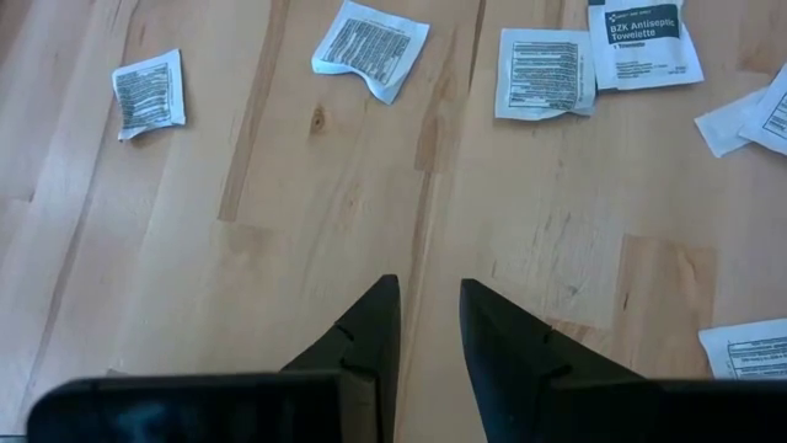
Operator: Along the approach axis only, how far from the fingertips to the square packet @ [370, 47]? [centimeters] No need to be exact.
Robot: 16 centimeters along the approach axis.
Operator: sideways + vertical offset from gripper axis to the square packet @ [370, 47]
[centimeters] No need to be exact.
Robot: The gripper should go 3 centimeters to the left and 7 centimeters up.
